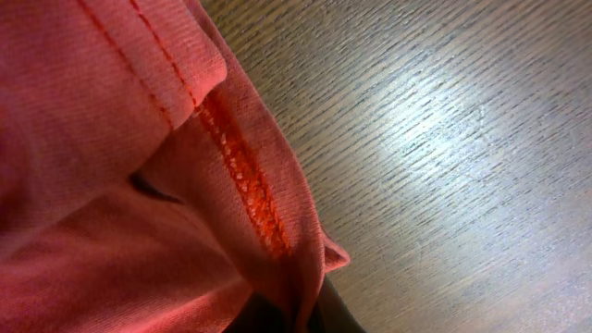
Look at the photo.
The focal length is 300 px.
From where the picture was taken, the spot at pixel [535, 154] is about 11.6 cm away.
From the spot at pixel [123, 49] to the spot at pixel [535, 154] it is 14.3 cm.
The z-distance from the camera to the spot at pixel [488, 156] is 11.2 cm.
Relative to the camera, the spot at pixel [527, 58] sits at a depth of 9.6 cm.
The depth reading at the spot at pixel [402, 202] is 11.3 cm.
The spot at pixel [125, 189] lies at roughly 8.6 cm from the camera.
